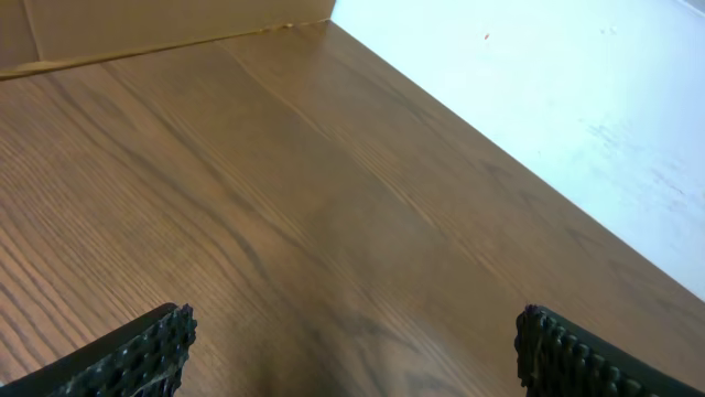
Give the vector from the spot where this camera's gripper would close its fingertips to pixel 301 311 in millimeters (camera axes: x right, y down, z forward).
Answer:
(-58, 88, 291)

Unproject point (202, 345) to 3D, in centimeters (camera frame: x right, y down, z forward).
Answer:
(-14.3, 13.6, 33.1)

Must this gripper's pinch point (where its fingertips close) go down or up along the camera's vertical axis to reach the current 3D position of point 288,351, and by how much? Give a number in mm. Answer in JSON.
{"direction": "down", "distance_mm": 118}

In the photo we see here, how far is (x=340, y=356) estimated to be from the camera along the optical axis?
37.2 centimetres

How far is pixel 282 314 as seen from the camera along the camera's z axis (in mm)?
376

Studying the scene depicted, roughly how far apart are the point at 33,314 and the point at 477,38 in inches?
30.87

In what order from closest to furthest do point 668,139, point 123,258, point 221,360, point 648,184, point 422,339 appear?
1. point 221,360
2. point 123,258
3. point 422,339
4. point 668,139
5. point 648,184

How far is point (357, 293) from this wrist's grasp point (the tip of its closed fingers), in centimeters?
33.9

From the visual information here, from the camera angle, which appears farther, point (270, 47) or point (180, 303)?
point (270, 47)

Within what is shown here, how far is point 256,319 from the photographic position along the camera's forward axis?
36.3 cm

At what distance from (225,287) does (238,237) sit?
0.063m

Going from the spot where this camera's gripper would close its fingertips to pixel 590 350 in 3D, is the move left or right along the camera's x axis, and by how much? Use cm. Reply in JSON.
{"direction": "right", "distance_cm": 4.8}

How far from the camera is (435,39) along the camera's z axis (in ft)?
2.491

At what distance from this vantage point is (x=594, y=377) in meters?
0.070

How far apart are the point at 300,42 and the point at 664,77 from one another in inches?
26.04

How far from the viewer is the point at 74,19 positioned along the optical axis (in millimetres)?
455

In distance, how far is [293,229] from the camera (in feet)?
1.470

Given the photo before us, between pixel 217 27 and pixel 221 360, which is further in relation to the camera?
pixel 217 27

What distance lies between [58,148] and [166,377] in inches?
17.21

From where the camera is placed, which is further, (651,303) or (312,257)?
(651,303)

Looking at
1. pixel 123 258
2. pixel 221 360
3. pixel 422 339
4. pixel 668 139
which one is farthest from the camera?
pixel 668 139

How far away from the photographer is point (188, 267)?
371 millimetres

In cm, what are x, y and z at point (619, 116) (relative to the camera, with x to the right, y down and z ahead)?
(47.9, -15.0, 64.3)

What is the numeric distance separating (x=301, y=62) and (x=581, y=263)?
2.099 feet

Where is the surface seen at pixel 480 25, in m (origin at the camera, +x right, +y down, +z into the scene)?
(0.246, -0.340, 0.700)

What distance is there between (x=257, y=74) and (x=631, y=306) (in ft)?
2.497

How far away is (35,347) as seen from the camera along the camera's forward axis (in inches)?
11.27
